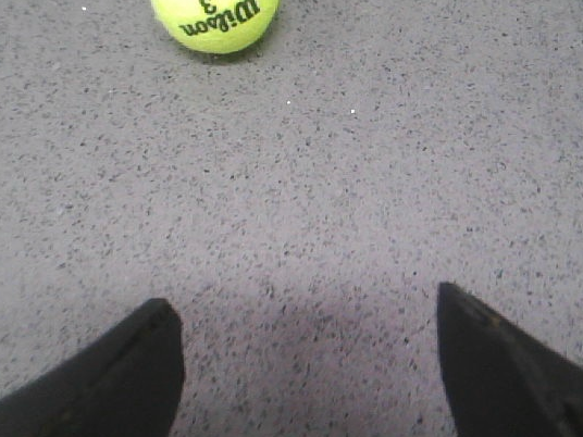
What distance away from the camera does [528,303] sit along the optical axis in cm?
25.2

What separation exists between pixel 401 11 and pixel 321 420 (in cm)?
24.1

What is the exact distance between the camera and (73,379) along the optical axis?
8.1 cm

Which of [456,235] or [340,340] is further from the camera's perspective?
[456,235]

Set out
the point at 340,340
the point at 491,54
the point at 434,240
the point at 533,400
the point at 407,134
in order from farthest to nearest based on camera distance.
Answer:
the point at 491,54 > the point at 407,134 > the point at 434,240 > the point at 340,340 > the point at 533,400

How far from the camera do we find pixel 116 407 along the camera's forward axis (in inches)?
3.37

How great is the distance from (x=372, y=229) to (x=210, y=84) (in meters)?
0.123

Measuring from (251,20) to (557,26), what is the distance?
0.629 feet

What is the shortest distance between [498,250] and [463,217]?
2.3 cm

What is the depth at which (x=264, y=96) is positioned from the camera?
0.978ft

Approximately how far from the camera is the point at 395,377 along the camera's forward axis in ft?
0.777

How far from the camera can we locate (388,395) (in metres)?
0.234

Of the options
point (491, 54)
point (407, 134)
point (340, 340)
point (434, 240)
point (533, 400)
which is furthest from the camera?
point (491, 54)

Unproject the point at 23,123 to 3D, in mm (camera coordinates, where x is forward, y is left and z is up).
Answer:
(287, 141, 50)

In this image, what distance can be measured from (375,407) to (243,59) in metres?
0.200

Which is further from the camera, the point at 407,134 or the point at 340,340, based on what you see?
the point at 407,134

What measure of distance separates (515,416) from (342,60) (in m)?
0.256

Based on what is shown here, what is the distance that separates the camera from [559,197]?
275 millimetres

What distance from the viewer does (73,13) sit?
0.319m

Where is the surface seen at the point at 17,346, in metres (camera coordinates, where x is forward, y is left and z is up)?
(0.240, 0.119, -0.056)

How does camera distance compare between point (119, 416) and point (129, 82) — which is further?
point (129, 82)

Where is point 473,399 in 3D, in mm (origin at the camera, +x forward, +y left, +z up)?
(101, -35, -34)

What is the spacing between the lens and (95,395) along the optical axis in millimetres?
79
